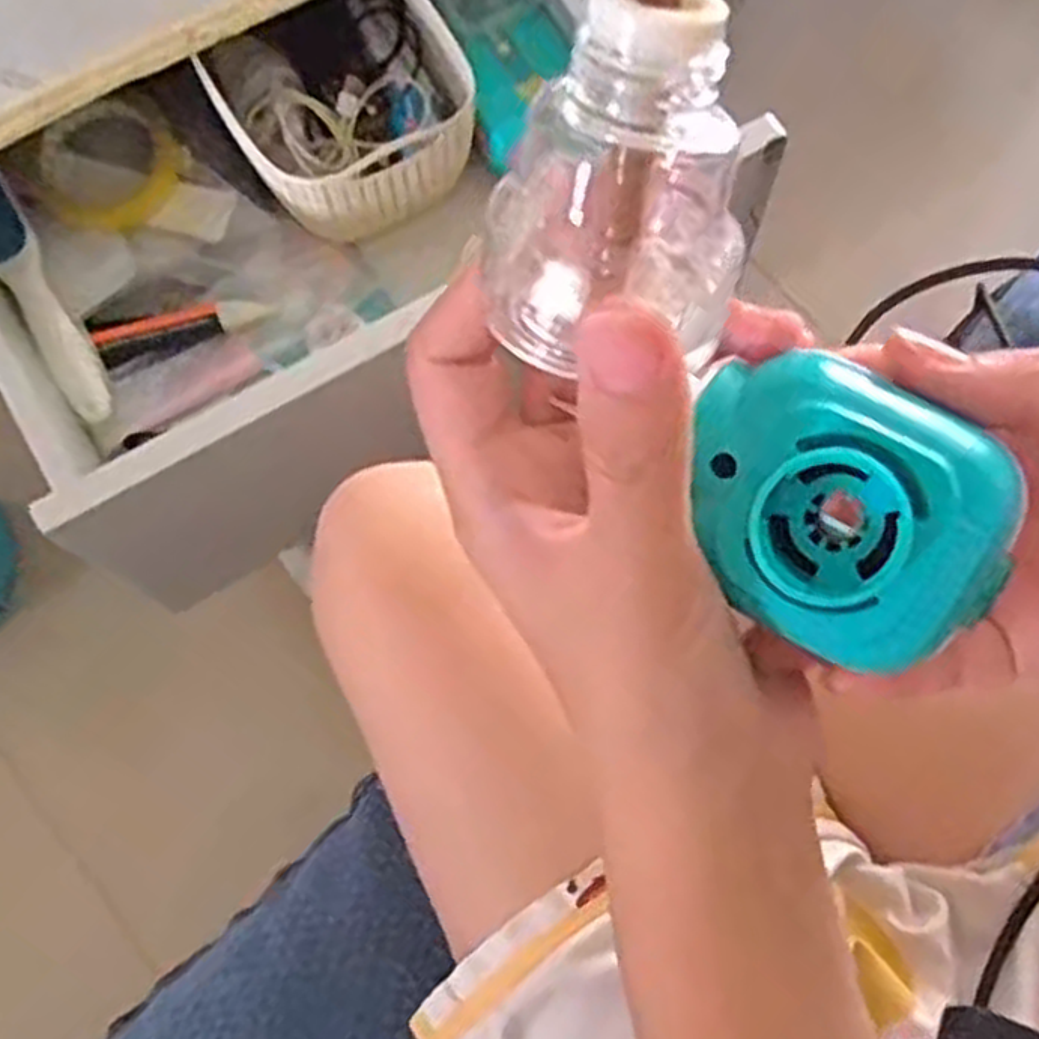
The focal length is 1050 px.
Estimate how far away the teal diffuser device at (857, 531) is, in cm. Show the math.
Edge pixels: (691, 512), (1025, 512)
Actual size: about 6.5 cm
Apparent size = 1025 - 691 = 334 px
Distance = focal length * actual size / apparent size = 1050 * 6.5 / 334 = 20.4 cm
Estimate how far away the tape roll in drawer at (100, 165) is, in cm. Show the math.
Edge pixels: (35, 164), (185, 165)
Actual size: about 10.0 cm
Apparent size = sqrt((185 - 35)^2 + (165 - 164)^2) = 150 px
Distance = focal length * actual size / apparent size = 1050 * 10.0 / 150 = 70.0 cm
